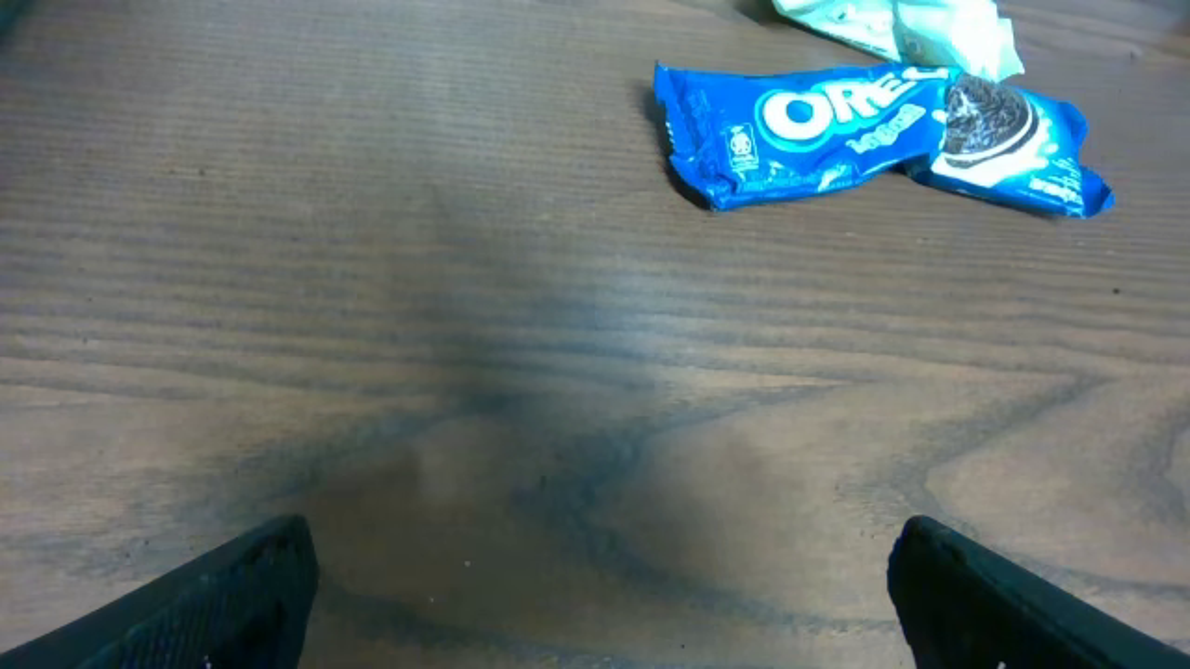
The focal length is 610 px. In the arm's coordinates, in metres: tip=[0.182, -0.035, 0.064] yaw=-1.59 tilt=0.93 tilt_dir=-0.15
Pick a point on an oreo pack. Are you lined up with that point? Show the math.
Oreo pack: at (778, 136)
Going straight down, the gripper lands at: (545, 585)
Error right in the picture ~ 0.074 m
Error up in the picture ~ 0.149 m
Picture right, in the arm's axes = (cos(yaw), sin(yaw)) = (cos(-1.59), sin(-1.59)) = (-0.019, -1.000)
Picture up, in the arm's axes = (-sin(yaw), cos(yaw)) = (1.000, -0.019)
Move = error right * picture right + error up * picture up = 0.074 * (-0.019, -1.000) + 0.149 * (1.000, -0.019) = (0.148, -0.077) m
New position = tip + move = (0.182, -0.035) + (0.148, -0.077) = (0.330, -0.112) m
Distance to move = sqrt(0.148**2 + (-0.077)**2) = 0.167 m
Lined up (within 0.02 m)? 0.167 >= 0.02, so no
